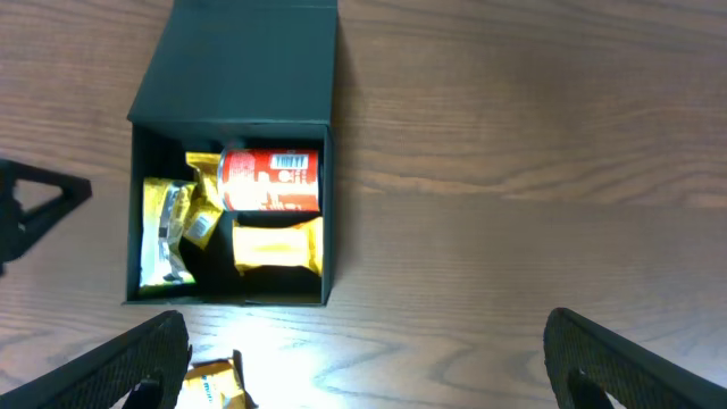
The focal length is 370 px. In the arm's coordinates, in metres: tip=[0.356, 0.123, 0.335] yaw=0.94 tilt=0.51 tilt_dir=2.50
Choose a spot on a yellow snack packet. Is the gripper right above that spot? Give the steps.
Yellow snack packet: at (266, 245)
Where the gripper would land: (358, 255)
Gap right in the image ≈ -0.100 m
Gap up in the image ≈ 0.012 m
Image right, in the arm's axes = (cos(yaw), sin(yaw)) = (cos(0.94), sin(0.94)) = (0.590, 0.808)
Image up, in the arm's axes = (-sin(yaw), cos(yaw)) = (-0.808, 0.590)
Move = gap right * image right + gap up * image up = -0.100 * (0.590, 0.808) + 0.012 * (-0.808, 0.590) = (-0.069, -0.074) m
Target = tip + move = (0.356, 0.123) + (-0.069, -0.074) = (0.287, 0.049) m
Length of the move = sqrt((-0.069)^2 + (-0.074)^2) = 0.101 m
Lined up (within 0.02 m)? 0.101 >= 0.02, so no
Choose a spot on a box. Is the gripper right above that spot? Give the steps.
Box: at (235, 86)
Where the gripper would land: (358, 255)
Gap right in the image ≈ -0.130 m
Gap up in the image ≈ 0.178 m
Image right, in the arm's axes = (cos(yaw), sin(yaw)) = (cos(0.94), sin(0.94)) = (0.590, 0.808)
Image up, in the arm's axes = (-sin(yaw), cos(yaw)) = (-0.808, 0.590)
Move = gap right * image right + gap up * image up = -0.130 * (0.590, 0.808) + 0.178 * (-0.808, 0.590) = (-0.221, 0.000) m
Target = tip + move = (0.356, 0.123) + (-0.221, 0.000) = (0.135, 0.123) m
Length of the move = sqrt((-0.221)^2 + 0.000^2) = 0.221 m
Lined up (within 0.02 m)? 0.221 >= 0.02, so no
